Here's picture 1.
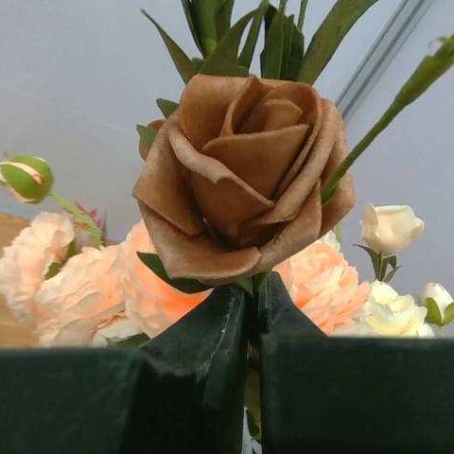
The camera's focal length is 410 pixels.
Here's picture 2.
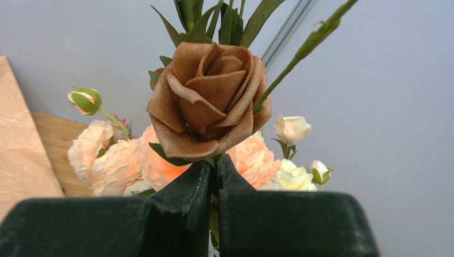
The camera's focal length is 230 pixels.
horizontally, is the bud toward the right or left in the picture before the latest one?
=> Left.
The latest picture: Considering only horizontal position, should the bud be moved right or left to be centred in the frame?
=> Right.
